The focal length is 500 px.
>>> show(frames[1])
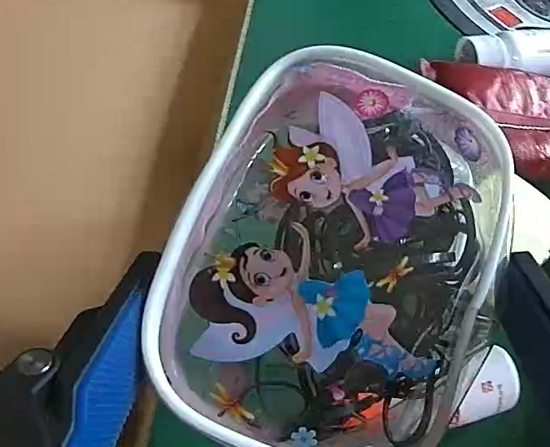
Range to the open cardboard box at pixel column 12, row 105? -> The camera is 22.9 cm from the open cardboard box at pixel column 12, row 105.
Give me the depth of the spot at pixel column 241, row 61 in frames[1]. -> It's 27.9 cm away.
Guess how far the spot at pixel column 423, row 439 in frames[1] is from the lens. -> Looks like 9.8 cm.
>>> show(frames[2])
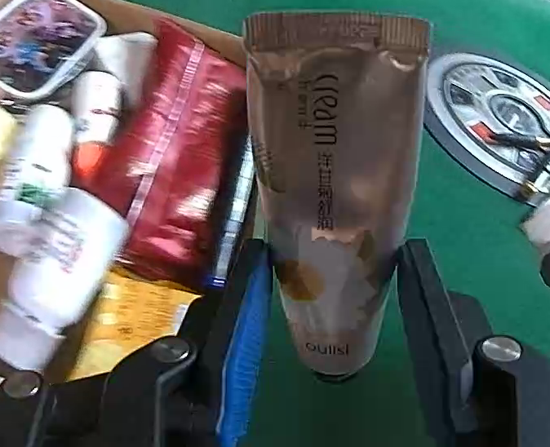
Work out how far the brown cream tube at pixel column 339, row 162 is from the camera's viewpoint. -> Its depth is about 10.1 cm.
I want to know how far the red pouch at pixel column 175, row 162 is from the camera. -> I'd say 25.9 cm.
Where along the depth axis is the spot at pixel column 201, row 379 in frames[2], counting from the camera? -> Maybe 8.4 cm.
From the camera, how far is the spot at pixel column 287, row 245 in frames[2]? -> It's 11.7 cm away.
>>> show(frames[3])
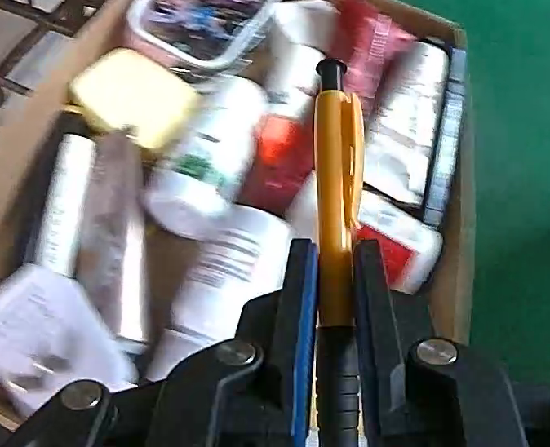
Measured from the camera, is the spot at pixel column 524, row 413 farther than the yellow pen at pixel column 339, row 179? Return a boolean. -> false
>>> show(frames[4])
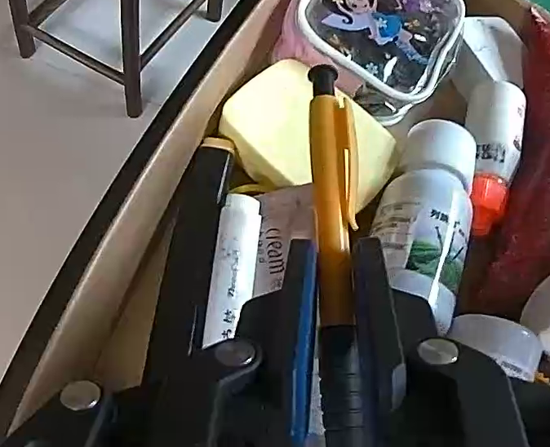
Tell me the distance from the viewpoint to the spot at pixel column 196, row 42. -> I'd say 124.0 cm.
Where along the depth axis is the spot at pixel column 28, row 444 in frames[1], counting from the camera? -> Roughly 6.4 cm.
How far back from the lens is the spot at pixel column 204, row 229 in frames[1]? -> The depth is 11.0 cm.
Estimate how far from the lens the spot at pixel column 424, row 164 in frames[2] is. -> Roughly 36.1 cm.
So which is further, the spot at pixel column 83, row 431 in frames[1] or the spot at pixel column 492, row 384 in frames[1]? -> The spot at pixel column 492, row 384 in frames[1] is the more distant one.
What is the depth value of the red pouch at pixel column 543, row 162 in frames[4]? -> It's about 18.4 cm away.
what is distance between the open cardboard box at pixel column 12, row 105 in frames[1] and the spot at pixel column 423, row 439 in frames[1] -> ~23.5 cm
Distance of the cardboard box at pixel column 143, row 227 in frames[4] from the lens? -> I'd say 15.1 cm.
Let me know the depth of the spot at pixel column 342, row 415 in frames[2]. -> Close to 23.5 cm.
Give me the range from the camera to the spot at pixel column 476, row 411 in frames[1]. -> It's about 16.1 cm away.
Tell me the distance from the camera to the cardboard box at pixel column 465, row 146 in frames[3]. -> Somewhere near 24.6 cm.
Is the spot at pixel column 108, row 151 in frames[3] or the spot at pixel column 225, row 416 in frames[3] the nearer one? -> The spot at pixel column 225, row 416 in frames[3], it seems.
